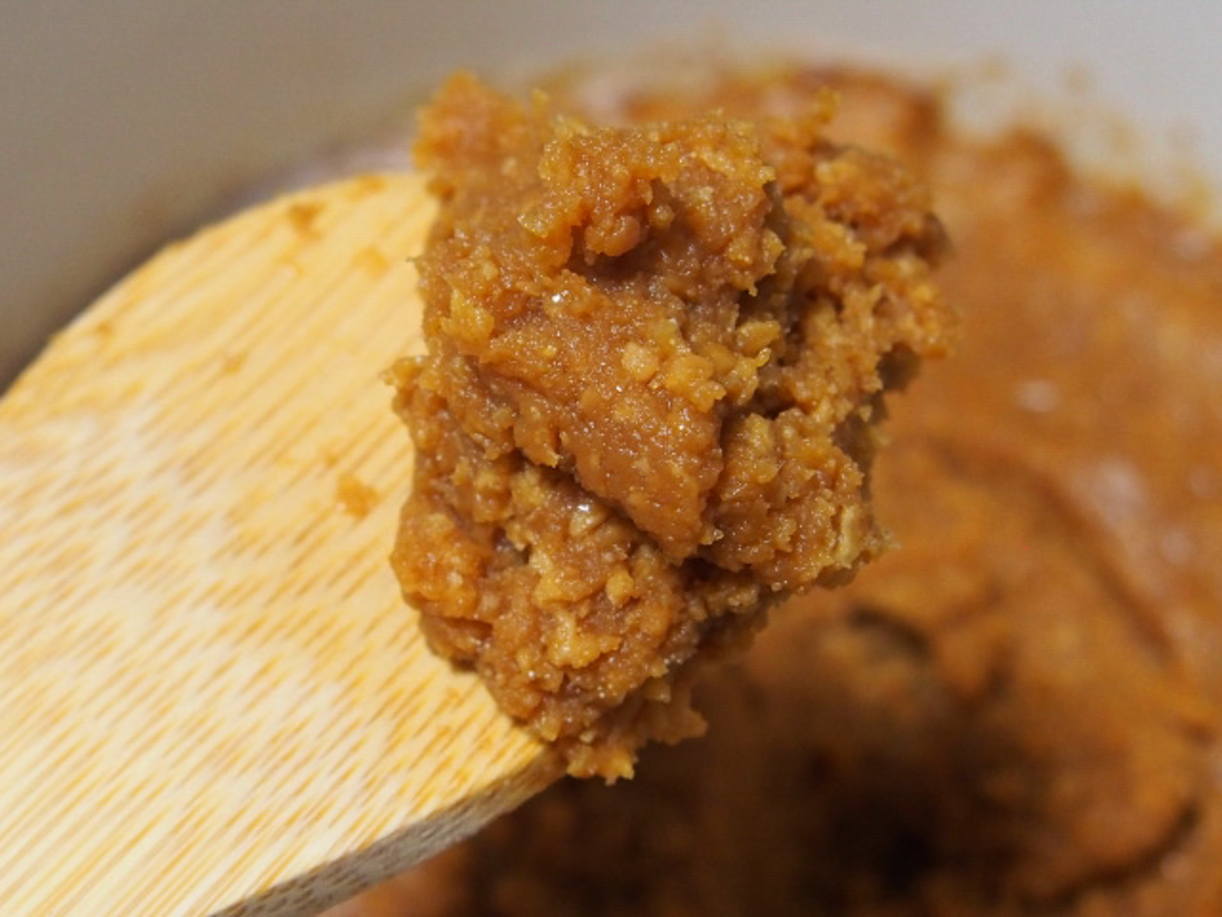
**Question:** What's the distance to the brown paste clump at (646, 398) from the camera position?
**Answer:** Roughly 12.7 centimeters

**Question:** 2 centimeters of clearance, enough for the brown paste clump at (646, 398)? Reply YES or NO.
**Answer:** NO

